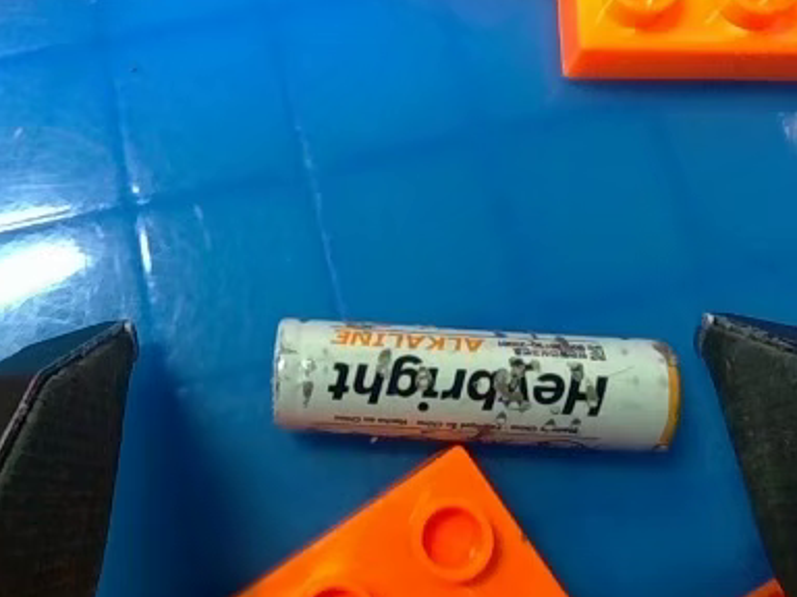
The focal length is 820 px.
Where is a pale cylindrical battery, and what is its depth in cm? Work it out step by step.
Position in the image: (378, 380)
Endpoints: (275, 374), (679, 398)
Apparent size = √((679 - 275)² + (398 - 374)²) = 405 px
Actual size ≈ 4.9 cm
Depth = focal length · actual size / apparent size = 820 · 4.9 / 405 = 9.9 cm
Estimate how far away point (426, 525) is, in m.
0.09
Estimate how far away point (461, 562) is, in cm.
9.3
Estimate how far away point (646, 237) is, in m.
0.11
